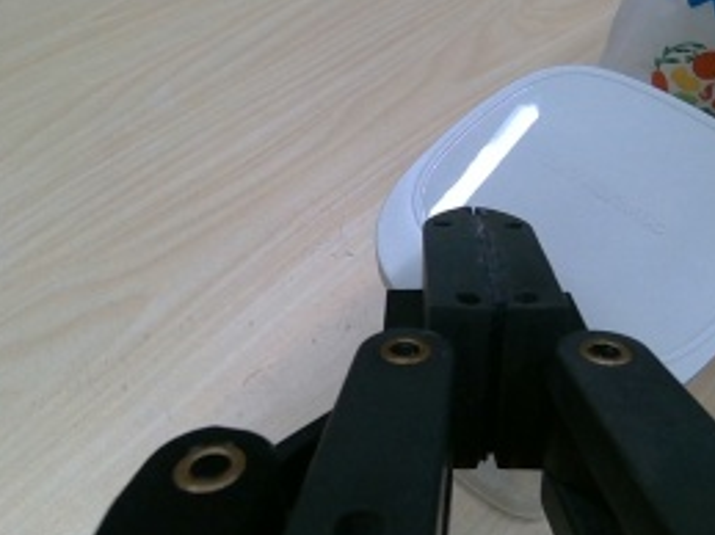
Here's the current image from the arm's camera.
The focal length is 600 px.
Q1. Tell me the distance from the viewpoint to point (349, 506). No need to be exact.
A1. It's about 54 mm away.

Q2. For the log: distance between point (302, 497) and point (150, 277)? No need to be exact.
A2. My estimate is 223 mm.

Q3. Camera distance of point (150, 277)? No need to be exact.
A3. I'd say 262 mm.

